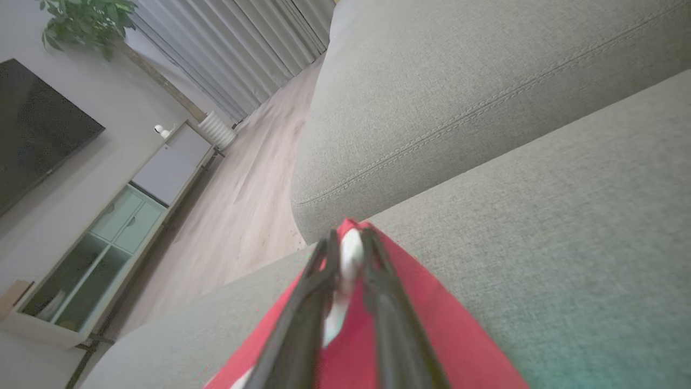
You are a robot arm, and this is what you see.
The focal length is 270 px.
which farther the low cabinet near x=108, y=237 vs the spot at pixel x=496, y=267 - The low cabinet near x=108, y=237.
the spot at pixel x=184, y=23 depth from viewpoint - 2901 mm.
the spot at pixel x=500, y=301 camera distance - 110 mm.
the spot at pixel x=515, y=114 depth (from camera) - 264 mm.
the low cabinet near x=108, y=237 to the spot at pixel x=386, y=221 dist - 2165 mm.
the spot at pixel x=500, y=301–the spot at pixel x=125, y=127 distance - 3180 mm.
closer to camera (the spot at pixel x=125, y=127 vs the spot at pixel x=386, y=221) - The spot at pixel x=386, y=221.
